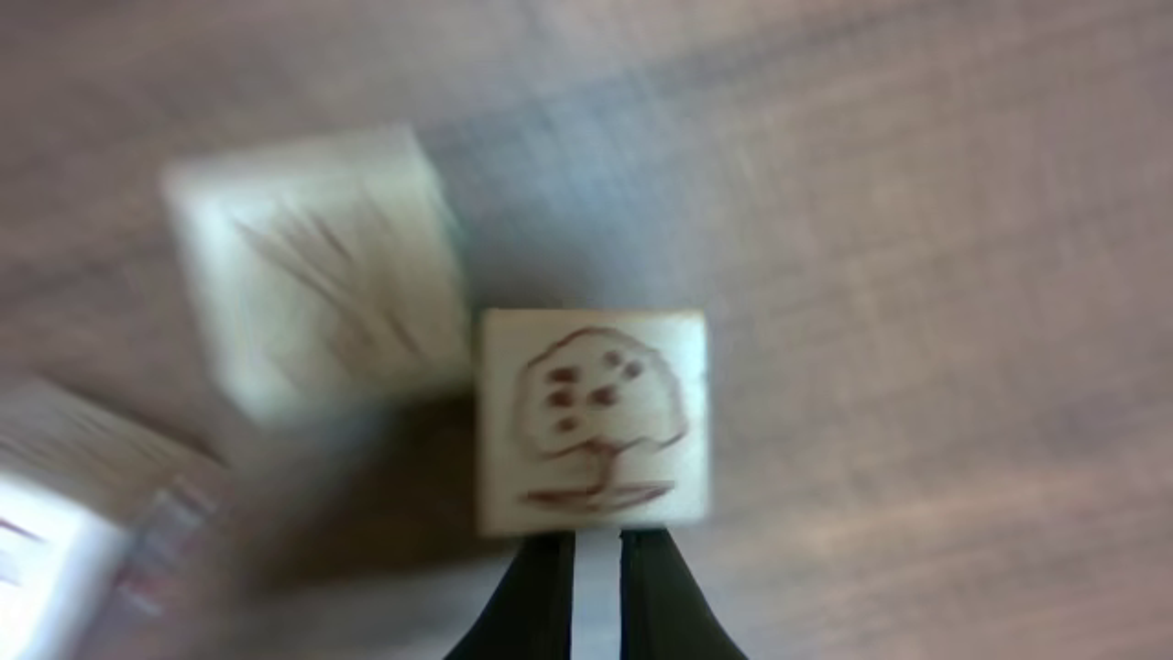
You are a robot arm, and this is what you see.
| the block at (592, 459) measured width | 3.0 cm. |
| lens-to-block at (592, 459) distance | 8.0 cm. |
